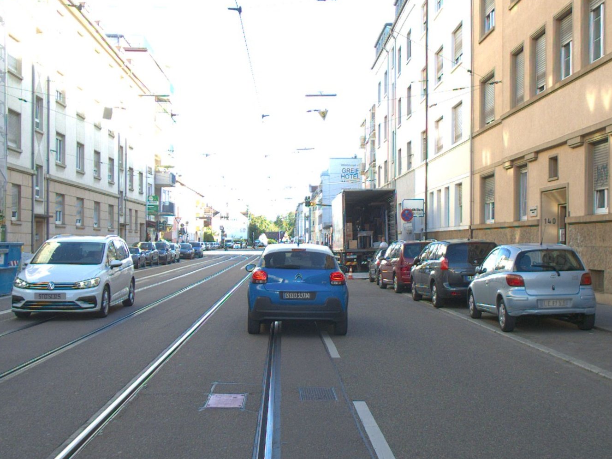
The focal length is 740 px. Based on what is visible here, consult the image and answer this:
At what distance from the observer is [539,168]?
22205 mm

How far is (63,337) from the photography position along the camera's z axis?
11.9 meters

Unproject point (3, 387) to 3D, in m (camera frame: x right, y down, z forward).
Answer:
(-3.19, 1.59, 7.84)

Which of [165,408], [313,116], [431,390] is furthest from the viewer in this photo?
[313,116]

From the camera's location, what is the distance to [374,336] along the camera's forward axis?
1223 centimetres

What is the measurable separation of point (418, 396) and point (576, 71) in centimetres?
1398

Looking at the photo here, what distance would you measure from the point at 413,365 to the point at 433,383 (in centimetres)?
113

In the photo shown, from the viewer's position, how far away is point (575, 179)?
19503 mm

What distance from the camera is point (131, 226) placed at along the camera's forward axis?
6155 cm

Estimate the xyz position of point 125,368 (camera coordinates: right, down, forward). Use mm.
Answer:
(-2167, 1593, 8923)

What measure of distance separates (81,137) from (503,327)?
3734cm

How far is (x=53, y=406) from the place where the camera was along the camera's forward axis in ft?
22.3

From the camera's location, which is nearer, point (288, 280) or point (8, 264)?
point (288, 280)

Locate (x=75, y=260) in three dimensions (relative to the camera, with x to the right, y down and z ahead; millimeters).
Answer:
(-5417, 692, 17471)

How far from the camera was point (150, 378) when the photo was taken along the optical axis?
838 cm

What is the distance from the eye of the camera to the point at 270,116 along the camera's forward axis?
25.2 metres

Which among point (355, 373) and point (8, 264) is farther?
point (8, 264)

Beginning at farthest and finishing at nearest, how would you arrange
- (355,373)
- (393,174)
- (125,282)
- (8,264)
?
1. (393,174)
2. (8,264)
3. (125,282)
4. (355,373)

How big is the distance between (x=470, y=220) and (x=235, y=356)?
22.0m

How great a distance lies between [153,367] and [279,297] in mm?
3069

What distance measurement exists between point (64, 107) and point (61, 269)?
96.1 feet

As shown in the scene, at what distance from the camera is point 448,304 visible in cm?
1861

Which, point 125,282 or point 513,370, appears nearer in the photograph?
point 513,370
